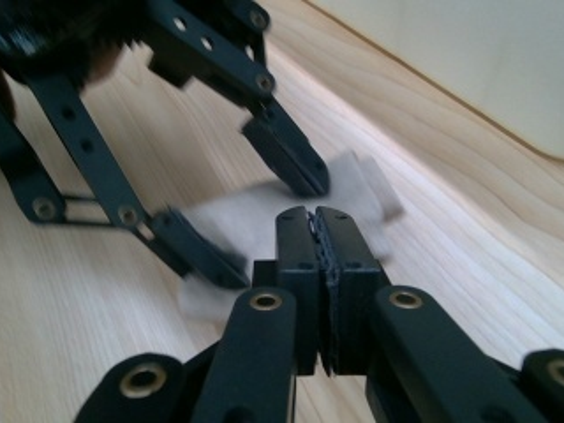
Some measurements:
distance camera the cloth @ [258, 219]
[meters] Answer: It's about 0.152 meters away.
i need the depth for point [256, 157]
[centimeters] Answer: 20.1 centimeters from the camera.
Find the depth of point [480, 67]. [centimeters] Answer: About 17.6 centimeters from the camera.
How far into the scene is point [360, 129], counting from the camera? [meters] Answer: Its depth is about 0.202 meters.
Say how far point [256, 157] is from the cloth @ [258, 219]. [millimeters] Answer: Approximately 59 millimeters.
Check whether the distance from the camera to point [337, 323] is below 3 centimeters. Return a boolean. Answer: False
